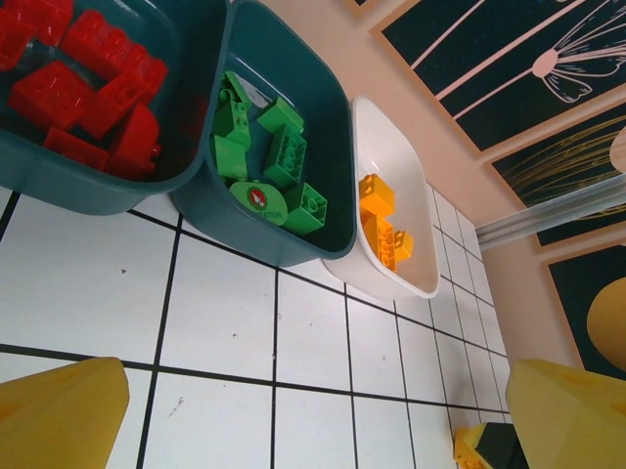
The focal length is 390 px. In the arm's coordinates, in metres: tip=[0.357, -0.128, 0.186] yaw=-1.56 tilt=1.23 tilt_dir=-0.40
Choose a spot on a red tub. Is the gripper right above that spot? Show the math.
Red tub: pixel (88, 187)
Going straight down, the gripper lands at: (55, 433)
Gap right in the image ≈ -0.039 m (measured parallel to the ground, though from here the point appears right of the landing spot)
Gap up in the image ≈ 0.103 m
Image right, in the arm's axes = (cos(yaw), sin(yaw)) = (cos(-1.56), sin(-1.56)) = (0.011, -1.000)
Image up, in the arm's axes = (-sin(yaw), cos(yaw)) = (1.000, 0.011)
Move = gap right × image right + gap up × image up = -0.039 × (0.011, -1.000) + 0.103 × (1.000, 0.011) = (0.103, 0.040) m
Target = tip + move = (0.357, -0.128) + (0.103, 0.040) = (0.460, -0.088) m
Distance to move = √(0.103² + 0.040²) = 0.110 m
Lined up (within 0.02 m)? 0.110 ≥ 0.02, so no
